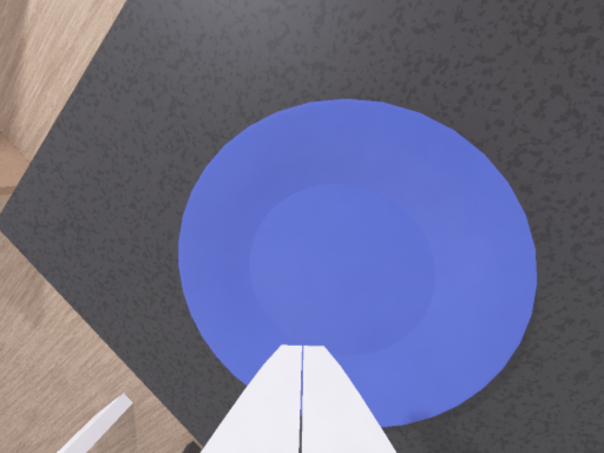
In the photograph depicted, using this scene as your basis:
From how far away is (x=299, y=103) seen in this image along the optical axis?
20.2cm

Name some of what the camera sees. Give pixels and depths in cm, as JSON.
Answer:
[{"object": "plate", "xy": [360, 254], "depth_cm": 21.7}]

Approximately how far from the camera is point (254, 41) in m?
0.198

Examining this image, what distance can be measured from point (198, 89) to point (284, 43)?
7.4 centimetres

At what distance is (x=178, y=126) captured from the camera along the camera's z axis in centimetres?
22.7

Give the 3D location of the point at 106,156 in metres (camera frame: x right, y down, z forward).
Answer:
(-0.173, -0.062, 0.250)

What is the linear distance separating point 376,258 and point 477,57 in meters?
0.144

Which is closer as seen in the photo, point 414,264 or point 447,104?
point 447,104

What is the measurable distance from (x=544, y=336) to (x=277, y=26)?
0.954 ft

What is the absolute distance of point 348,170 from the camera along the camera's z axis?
19.9 cm

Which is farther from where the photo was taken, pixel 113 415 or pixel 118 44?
pixel 113 415

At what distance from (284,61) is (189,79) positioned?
76 mm

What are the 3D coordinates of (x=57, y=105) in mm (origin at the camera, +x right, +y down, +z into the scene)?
(-969, -479, 1118)

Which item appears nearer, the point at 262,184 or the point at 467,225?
the point at 467,225

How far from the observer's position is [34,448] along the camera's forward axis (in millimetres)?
1809

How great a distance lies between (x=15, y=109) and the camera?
1.167 m

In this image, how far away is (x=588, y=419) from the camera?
0.703ft

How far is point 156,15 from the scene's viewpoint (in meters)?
0.209
